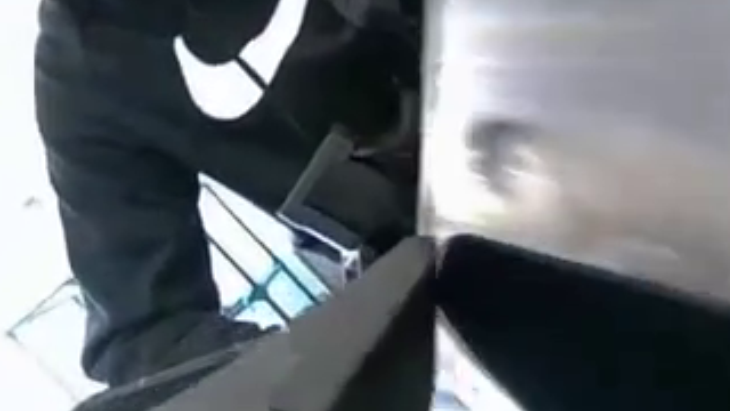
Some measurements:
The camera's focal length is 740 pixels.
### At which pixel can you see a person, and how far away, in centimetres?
x=192, y=74, 62.1 centimetres

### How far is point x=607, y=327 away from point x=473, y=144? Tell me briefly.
Close to 3.6 centimetres.

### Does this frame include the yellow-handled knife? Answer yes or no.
No.

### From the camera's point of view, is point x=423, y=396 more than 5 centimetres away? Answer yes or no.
Yes.

